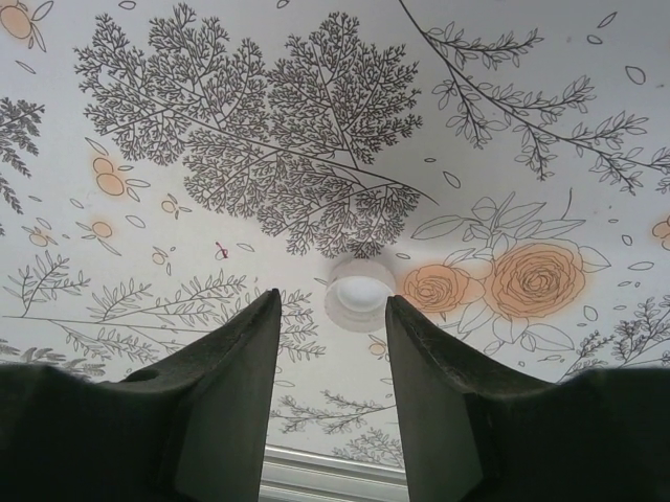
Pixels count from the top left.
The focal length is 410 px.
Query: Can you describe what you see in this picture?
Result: My two dark gripper fingers are reaching towards a small, pale, round translucent object on a white surface printed with dark branches, leaves and orange flowers.
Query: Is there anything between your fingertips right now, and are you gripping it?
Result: A small pale round object is at my fingertips, but I can't tell for sure whether I'm gripping it.
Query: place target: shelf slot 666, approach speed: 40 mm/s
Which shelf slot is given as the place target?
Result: The place target is shelf slot 666.
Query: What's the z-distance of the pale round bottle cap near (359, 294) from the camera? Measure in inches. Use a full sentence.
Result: From the viewpoint of this photo, the pale round bottle cap near (359, 294) is 7.2 inches away.
